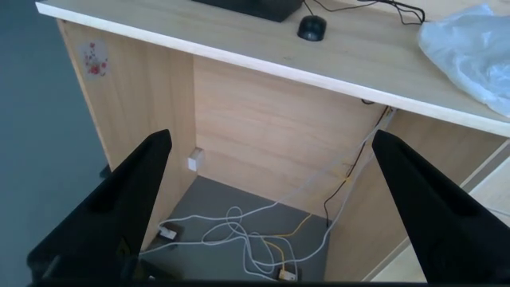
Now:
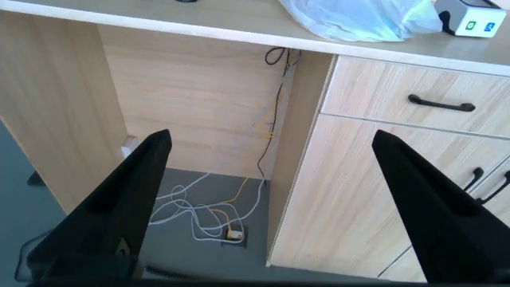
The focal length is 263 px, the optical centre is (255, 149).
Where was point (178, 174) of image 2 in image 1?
[236, 194]
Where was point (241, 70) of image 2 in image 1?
[332, 105]
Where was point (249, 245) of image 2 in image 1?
out of view
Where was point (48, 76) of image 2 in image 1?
[142, 90]
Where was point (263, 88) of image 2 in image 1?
[352, 127]
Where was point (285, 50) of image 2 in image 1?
hidden
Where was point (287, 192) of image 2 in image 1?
[374, 262]
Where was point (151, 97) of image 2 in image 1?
[228, 116]
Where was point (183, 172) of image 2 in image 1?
[241, 193]
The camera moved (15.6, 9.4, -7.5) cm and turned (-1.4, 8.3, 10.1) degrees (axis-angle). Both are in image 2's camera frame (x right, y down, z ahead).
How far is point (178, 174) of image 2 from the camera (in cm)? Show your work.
Match in image 1: (236, 194)
Lens distortion: small
Without the rotation = (236, 194) rotated by (1.4, -8.3, -10.1) degrees = (205, 194)
Shift in x = 205 - 178 = 27 px
Pixels from centre = 205 - 255 = -50 px
Depth = (focal length · move right - pixels from centre · move ahead) / shift = (263 · 15.6 - (-50) · (-7.5)) / 27 = (4102.8 - 375) / 27 = 3727.8 / 27 = 138.1 cm
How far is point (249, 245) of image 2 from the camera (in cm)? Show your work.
Match in image 1: out of view, so can't triangulate
Depth ≈ 116.4 cm
